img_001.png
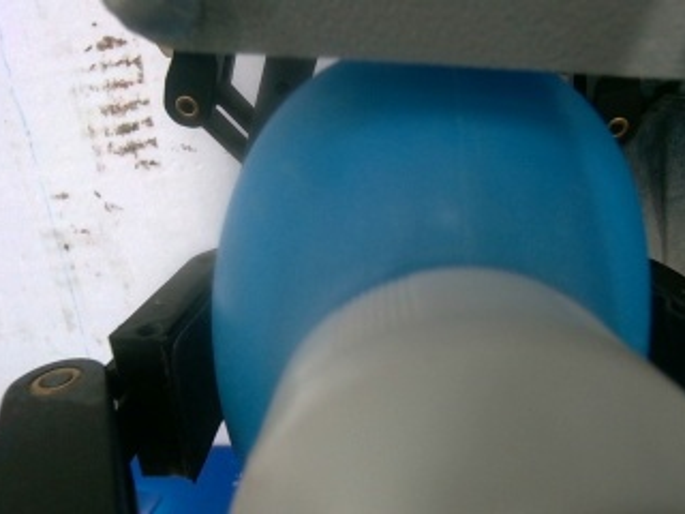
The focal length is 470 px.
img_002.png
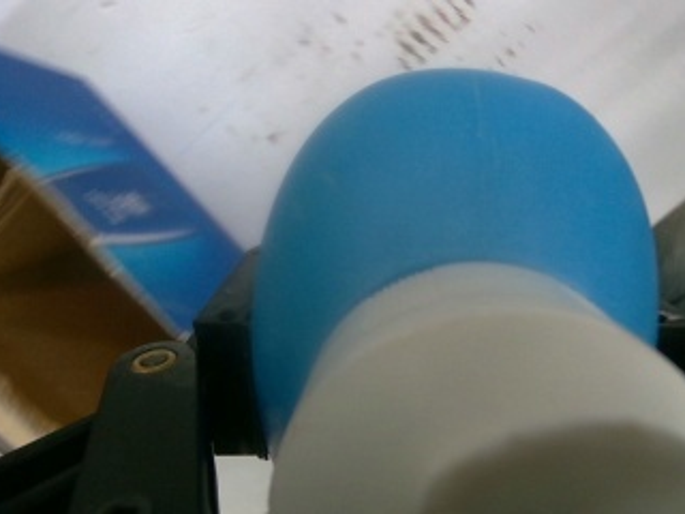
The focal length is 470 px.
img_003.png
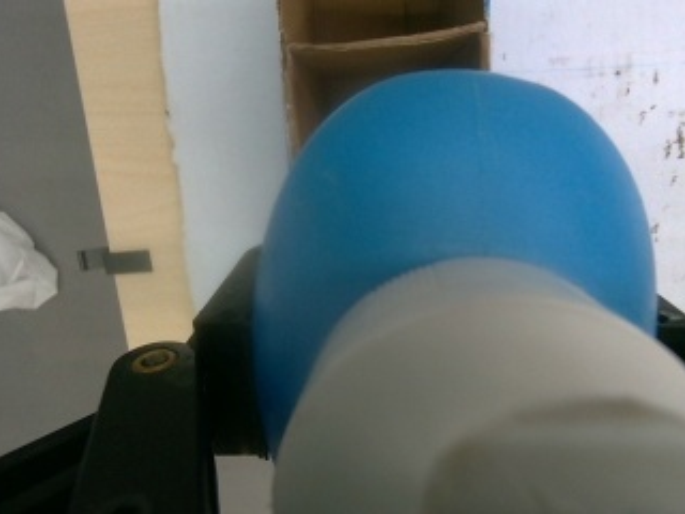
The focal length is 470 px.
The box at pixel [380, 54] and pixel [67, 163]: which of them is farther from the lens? Pixel [67, 163].
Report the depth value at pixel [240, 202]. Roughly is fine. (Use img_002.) Approximately 382mm.
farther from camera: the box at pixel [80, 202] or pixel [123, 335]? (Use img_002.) Pixel [123, 335].
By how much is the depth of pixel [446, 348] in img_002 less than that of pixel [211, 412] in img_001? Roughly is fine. 42mm.
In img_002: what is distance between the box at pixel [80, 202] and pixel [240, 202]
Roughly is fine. Approximately 151mm.
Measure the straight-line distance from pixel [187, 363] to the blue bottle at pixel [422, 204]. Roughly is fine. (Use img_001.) Approximately 53mm.
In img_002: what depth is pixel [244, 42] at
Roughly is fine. Approximately 358mm.
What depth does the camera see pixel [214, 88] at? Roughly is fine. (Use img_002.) Approximately 366mm.
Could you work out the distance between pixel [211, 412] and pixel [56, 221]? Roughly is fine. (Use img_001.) Approximately 251mm.
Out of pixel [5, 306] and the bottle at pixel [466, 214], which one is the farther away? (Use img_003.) Pixel [5, 306].
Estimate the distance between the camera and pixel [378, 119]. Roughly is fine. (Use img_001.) Approximately 76mm.
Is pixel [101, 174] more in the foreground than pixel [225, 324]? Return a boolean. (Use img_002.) False
